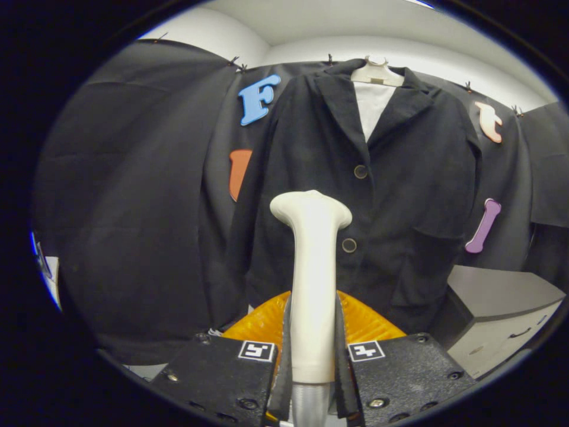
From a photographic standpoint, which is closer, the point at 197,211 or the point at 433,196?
the point at 433,196

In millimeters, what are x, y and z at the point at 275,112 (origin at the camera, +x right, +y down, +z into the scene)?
(-27, -234, 339)

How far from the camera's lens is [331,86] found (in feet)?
0.91

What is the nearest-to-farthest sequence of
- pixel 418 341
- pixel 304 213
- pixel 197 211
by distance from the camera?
1. pixel 418 341
2. pixel 304 213
3. pixel 197 211

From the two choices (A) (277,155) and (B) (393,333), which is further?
(A) (277,155)

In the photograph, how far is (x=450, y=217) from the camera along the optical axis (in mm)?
209

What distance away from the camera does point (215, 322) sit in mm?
1082

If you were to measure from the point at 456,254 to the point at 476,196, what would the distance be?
0.13 meters

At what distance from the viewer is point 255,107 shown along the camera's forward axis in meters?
0.82

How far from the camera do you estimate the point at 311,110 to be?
298mm

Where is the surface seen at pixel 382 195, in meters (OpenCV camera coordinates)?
(0.141, -0.031, 0.252)

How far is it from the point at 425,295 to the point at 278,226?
27.5 cm

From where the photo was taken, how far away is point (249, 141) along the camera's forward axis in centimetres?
84.9

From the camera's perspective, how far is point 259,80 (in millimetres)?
818

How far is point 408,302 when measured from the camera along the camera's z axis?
22.2 cm

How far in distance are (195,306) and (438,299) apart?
1.22m

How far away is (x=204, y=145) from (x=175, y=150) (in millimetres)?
165
